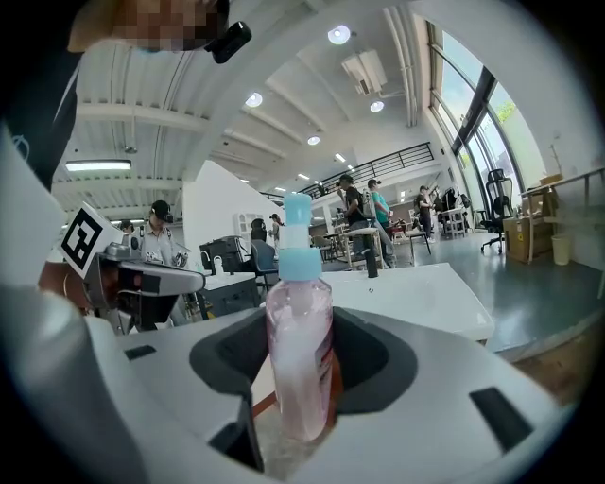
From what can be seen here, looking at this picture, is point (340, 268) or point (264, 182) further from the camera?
point (264, 182)

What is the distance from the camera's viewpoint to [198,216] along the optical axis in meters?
2.739

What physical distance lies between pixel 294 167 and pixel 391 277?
8.153 metres

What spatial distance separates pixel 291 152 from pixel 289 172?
1171 mm

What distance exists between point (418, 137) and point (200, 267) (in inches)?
310.71

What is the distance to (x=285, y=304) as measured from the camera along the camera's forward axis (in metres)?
0.081

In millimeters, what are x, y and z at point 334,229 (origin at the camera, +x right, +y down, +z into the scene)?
(1538, -514, 6601)

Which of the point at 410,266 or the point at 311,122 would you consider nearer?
the point at 410,266

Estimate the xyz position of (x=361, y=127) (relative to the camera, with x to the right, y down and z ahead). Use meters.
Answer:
(2.639, -4.963, 5.044)

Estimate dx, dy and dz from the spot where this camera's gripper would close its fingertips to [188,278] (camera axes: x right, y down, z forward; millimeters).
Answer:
(-129, -7, 37)

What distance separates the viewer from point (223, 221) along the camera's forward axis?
11.178ft

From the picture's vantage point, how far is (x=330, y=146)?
242.67 inches

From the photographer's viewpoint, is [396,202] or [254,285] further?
[396,202]

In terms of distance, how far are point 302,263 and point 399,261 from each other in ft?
9.529

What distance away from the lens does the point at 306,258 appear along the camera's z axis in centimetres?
8.4

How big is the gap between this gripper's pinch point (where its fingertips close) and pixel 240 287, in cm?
108.2

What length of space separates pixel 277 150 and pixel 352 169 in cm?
399.7

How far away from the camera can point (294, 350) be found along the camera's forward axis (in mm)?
76

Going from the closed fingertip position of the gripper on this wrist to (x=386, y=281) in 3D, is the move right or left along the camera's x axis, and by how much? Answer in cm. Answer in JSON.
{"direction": "right", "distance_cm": 32.2}

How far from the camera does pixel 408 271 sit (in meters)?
0.465

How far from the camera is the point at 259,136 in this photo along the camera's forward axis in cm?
565.8

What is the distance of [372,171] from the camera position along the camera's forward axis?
17.375 feet

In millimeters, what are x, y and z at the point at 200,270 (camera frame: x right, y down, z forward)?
(-1742, 533, 2160)

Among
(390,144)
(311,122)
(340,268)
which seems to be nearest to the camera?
(340,268)

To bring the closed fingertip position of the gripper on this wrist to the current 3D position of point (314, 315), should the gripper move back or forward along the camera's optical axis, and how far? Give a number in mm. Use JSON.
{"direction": "back", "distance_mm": 29}

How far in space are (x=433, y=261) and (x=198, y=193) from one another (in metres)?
4.811

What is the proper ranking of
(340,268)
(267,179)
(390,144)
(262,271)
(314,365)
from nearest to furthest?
1. (314,365)
2. (340,268)
3. (262,271)
4. (390,144)
5. (267,179)
